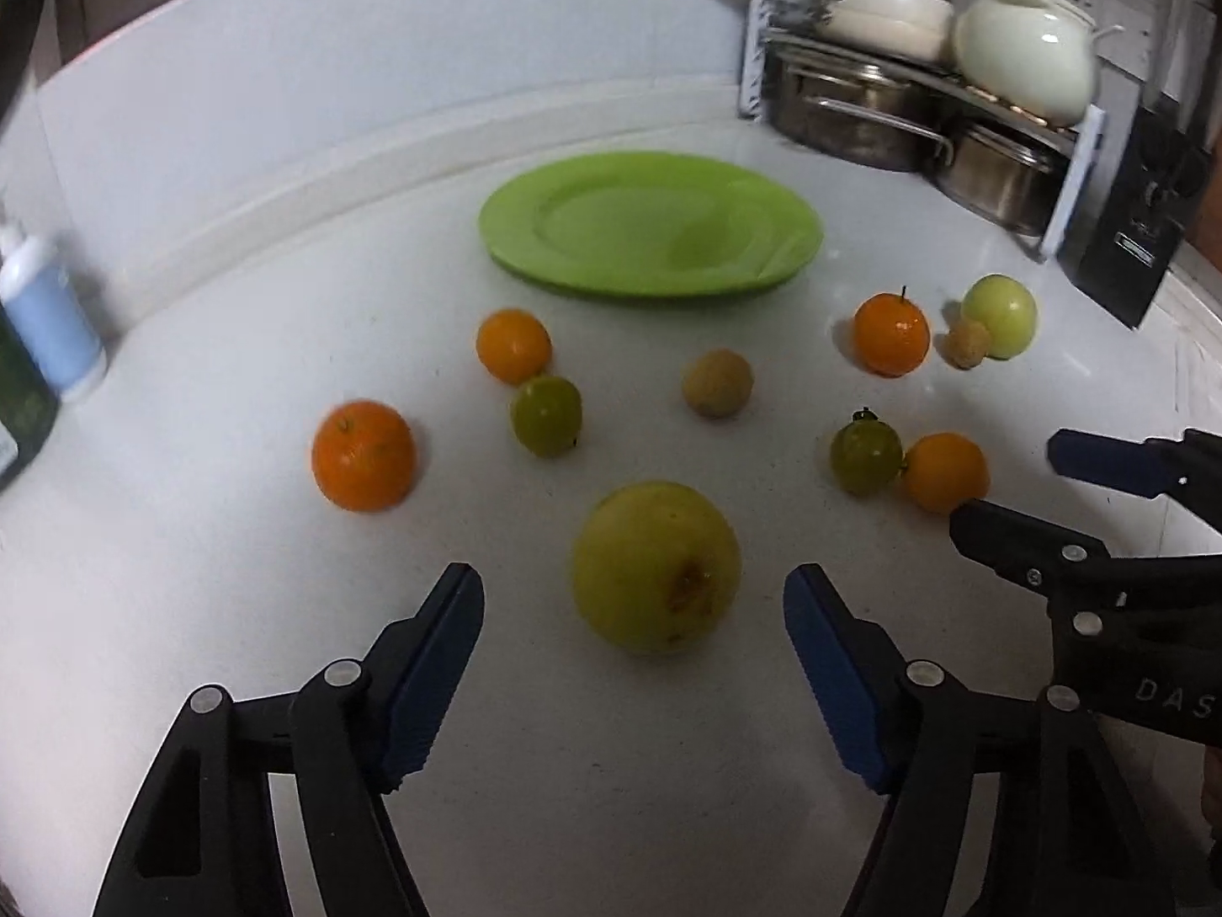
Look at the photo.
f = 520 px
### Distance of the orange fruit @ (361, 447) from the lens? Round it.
6 inches

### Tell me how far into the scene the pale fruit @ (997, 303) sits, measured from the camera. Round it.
9 inches

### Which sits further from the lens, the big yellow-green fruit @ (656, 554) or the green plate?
the green plate

